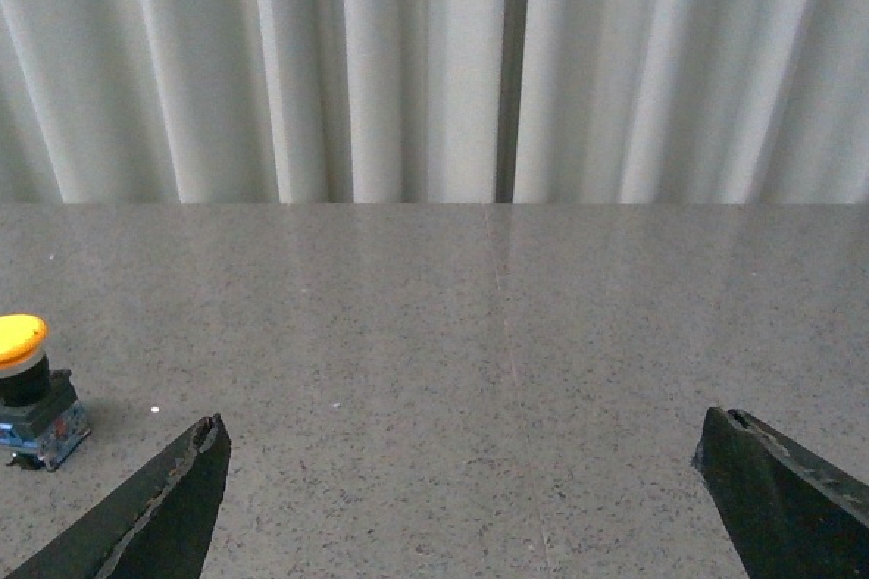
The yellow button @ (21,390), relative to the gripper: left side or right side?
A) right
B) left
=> B)
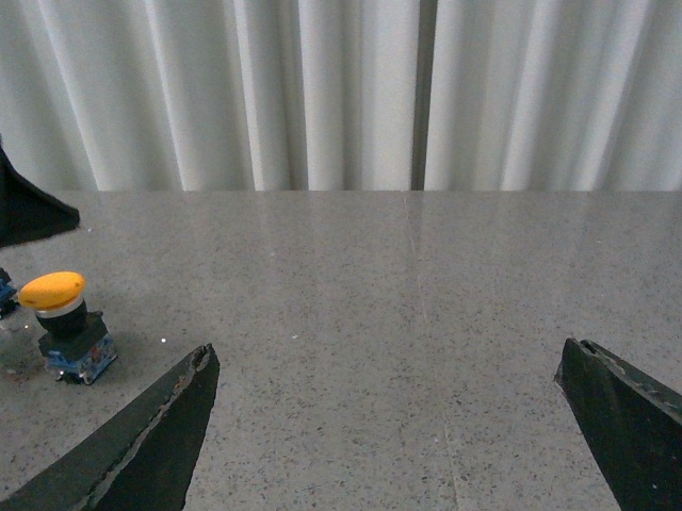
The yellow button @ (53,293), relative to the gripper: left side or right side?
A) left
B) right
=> A)
